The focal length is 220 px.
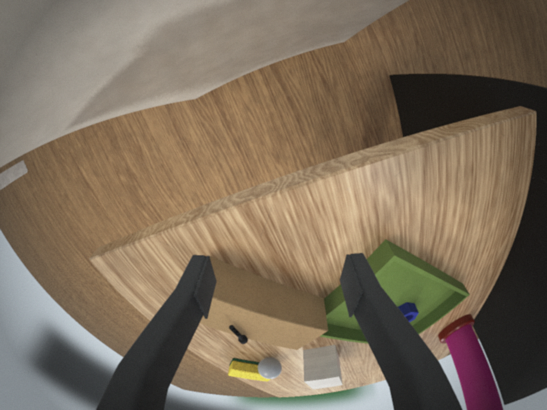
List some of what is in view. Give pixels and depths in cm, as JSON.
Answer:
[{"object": "bolt", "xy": [241, 336], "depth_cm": 18.8}, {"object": "box", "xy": [264, 308], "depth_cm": 17.9}, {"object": "block", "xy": [322, 367], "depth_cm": 26.8}, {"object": "sponge", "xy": [245, 370], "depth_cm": 32.4}, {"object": "ball", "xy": [270, 367], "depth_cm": 29.7}, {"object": "tray", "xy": [399, 291], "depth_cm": 21.8}]

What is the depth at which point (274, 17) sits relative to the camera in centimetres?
23.5

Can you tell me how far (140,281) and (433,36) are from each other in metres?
1.238

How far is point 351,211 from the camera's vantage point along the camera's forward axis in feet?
0.554

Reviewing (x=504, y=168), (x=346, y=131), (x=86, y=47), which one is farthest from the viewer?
(x=346, y=131)

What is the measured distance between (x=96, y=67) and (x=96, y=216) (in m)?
1.405

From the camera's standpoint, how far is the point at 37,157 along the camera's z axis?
883mm

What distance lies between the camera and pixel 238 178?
3.093 feet

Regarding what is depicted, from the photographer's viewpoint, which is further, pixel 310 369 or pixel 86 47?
pixel 310 369

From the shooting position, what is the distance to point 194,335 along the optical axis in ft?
0.987

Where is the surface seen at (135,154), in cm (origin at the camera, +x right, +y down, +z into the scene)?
(-67.1, -24.6, 89.3)

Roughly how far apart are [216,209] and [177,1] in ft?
0.621

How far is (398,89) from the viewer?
666 mm

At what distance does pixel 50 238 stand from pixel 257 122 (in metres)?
2.245

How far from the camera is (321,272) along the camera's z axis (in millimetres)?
205

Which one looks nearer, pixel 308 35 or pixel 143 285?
pixel 143 285

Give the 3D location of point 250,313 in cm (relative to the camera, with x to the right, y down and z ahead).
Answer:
(-2.0, 9.5, 17.4)

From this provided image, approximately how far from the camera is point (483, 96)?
27.4 centimetres
